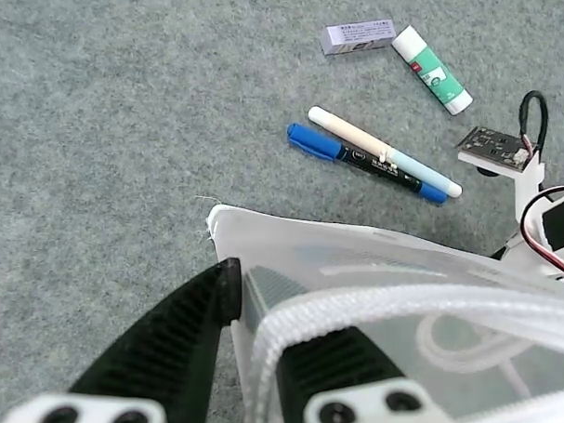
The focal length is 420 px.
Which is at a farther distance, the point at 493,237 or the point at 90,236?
the point at 493,237

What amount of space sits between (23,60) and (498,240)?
1.174ft

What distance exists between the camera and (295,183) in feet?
0.955

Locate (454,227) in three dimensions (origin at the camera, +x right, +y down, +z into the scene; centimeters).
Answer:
(13.3, 1.2, 33.1)

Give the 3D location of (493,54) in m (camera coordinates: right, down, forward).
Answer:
(0.177, -0.131, 0.358)

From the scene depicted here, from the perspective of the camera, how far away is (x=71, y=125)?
24.7 cm

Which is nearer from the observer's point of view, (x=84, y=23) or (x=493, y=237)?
(x=84, y=23)

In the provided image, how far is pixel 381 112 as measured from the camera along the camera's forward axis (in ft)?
1.041

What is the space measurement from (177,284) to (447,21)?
293 mm

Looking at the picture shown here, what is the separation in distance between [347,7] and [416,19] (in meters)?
0.060

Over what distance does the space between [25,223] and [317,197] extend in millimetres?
181

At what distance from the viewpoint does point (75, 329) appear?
0.240 metres

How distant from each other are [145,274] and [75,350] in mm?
56

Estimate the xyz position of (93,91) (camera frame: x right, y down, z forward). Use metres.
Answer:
(-0.115, -0.073, 0.253)

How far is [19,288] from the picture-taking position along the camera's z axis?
0.763 ft

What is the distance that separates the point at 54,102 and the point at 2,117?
29mm

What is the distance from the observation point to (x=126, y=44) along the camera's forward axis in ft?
0.857

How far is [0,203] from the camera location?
0.761 feet

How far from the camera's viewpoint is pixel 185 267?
262 mm

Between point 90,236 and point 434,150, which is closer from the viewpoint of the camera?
point 90,236

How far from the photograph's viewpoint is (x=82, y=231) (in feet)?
0.803
